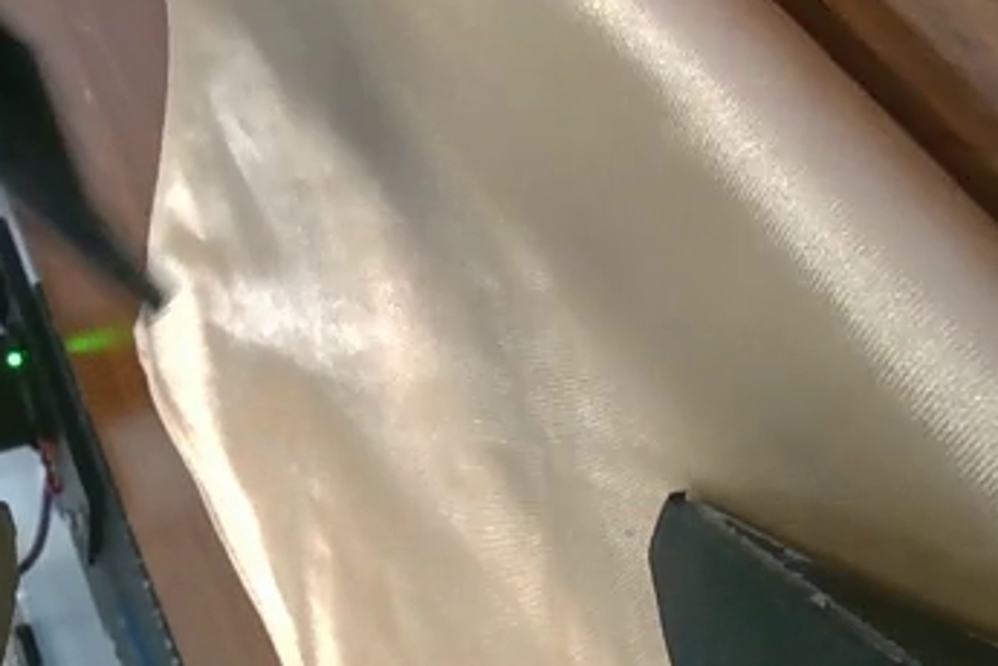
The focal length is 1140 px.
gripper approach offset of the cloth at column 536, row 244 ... 3.9 cm
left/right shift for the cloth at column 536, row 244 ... 2.9 cm right
